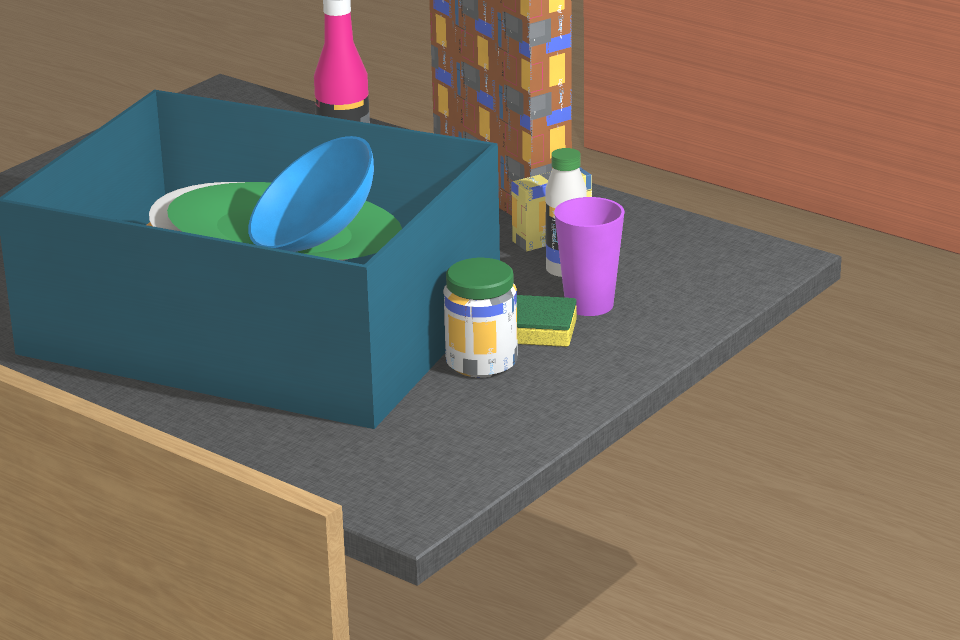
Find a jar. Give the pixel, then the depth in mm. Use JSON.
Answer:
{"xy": [480, 317], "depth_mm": 2302}

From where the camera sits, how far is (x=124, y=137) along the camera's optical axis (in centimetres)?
251.6

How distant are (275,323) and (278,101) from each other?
2.537 ft

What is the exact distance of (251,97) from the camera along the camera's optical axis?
2.983 metres

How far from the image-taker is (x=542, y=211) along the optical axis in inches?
101.21

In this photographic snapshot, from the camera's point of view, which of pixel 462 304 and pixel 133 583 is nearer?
pixel 133 583

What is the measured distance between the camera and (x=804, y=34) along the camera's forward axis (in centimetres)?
420.6

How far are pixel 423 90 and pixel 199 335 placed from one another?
2.657 metres

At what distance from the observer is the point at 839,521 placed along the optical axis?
11.282 ft

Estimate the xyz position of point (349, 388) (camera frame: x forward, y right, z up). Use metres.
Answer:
(2.247, -0.122, -0.064)

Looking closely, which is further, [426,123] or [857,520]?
[426,123]

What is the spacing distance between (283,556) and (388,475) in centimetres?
22.9

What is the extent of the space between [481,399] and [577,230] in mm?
213

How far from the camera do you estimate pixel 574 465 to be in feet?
7.321

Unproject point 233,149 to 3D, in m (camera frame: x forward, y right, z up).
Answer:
(2.551, -0.262, 0.181)

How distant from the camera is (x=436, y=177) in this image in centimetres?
246.1

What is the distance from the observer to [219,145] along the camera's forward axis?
2.556 meters

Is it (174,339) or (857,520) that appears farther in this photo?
(857,520)
